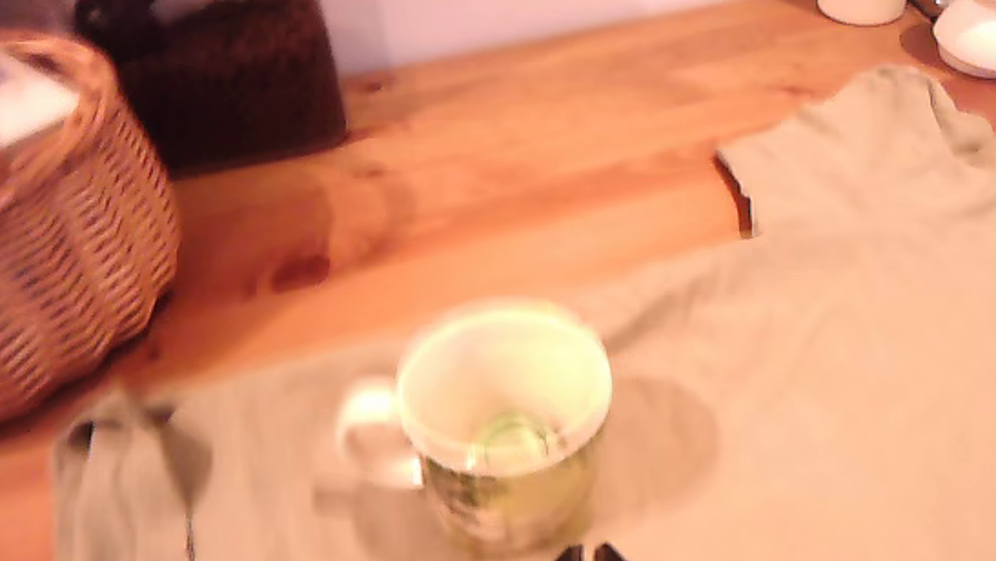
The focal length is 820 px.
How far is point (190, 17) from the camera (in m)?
0.536
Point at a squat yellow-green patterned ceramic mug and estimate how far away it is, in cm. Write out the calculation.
Position in the image: (498, 399)
Opposite edges: (432, 501), (557, 307)
Size in pixels = √((557 - 432)² + (501 - 307)²) = 231 px
Physical size ≈ 9.3 cm
Depth = focal length × physical size / size in pixels = 820 × 9.3 / 231 = 33.0 cm
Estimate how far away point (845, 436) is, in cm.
38.6
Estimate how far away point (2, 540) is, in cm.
36.6
